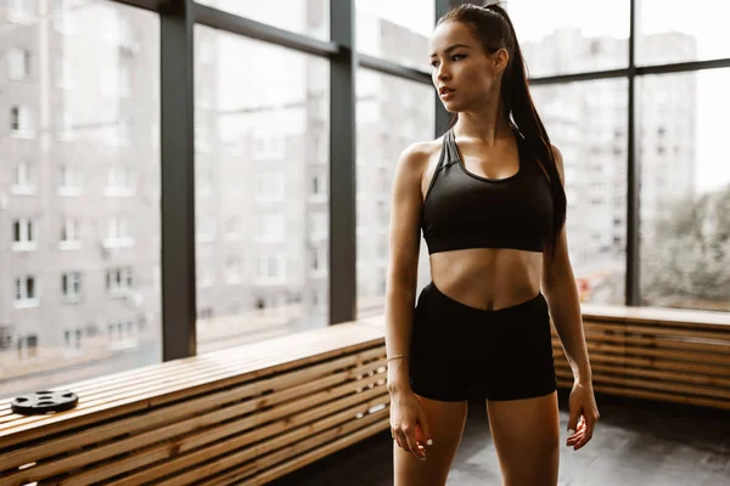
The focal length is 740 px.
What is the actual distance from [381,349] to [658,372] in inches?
73.7

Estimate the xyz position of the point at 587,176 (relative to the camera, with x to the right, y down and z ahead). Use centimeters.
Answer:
(155, -46, 514)

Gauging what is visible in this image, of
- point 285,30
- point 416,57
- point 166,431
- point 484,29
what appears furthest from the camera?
point 416,57

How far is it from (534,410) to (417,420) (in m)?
0.25

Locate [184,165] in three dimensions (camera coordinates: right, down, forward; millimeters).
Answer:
(-765, -327, 3127)

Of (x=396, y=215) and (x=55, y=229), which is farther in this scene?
(x=55, y=229)

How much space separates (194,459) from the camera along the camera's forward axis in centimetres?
278

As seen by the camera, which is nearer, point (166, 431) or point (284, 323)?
point (166, 431)

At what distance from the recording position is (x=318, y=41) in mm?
3949

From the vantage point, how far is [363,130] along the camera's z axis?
176 inches

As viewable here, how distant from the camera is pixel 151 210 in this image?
316 cm

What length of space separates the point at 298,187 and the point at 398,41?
131cm

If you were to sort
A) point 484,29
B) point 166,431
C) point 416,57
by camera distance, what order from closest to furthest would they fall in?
1. point 484,29
2. point 166,431
3. point 416,57

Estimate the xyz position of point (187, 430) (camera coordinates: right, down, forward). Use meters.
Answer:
(-0.66, 0.70, 2.74)

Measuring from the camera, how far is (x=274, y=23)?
3.73m

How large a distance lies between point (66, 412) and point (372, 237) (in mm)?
2472

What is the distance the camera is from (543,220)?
154 centimetres

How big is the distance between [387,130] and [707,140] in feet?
6.73

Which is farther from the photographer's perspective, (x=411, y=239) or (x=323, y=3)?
(x=323, y=3)

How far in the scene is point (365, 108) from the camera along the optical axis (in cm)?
445

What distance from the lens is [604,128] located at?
16.7 feet

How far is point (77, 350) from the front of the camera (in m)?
2.88

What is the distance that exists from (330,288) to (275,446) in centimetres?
127
